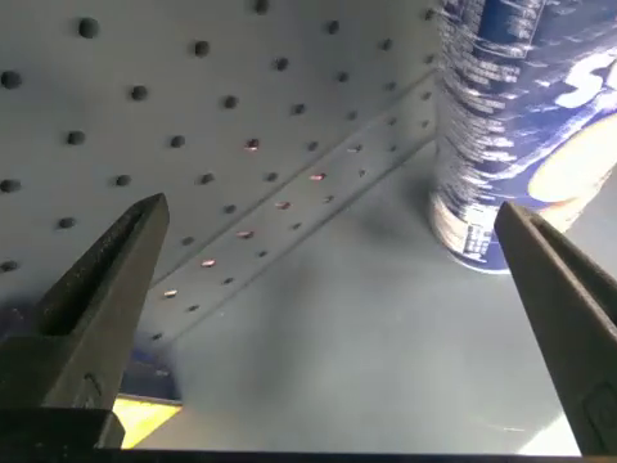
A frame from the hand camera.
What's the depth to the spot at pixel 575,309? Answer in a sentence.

Its depth is about 0.088 m.

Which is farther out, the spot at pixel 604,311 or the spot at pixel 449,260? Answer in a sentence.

I'd go with the spot at pixel 449,260.

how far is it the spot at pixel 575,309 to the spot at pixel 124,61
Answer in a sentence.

They're about 0.131 m apart.

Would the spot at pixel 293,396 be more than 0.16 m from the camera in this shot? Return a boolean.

true

